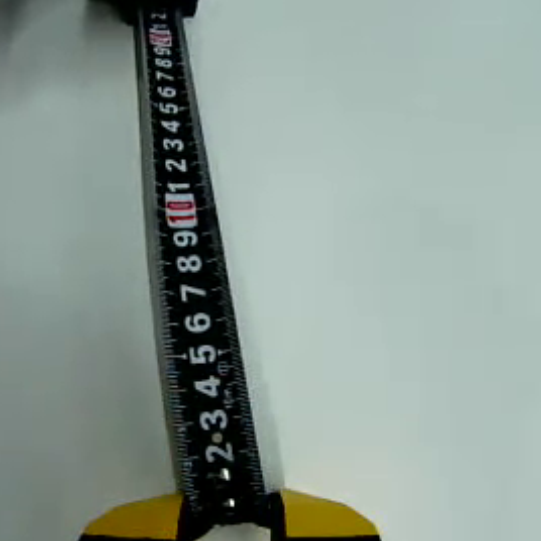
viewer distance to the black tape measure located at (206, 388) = 11.6 cm
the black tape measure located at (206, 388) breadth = 2.2 cm
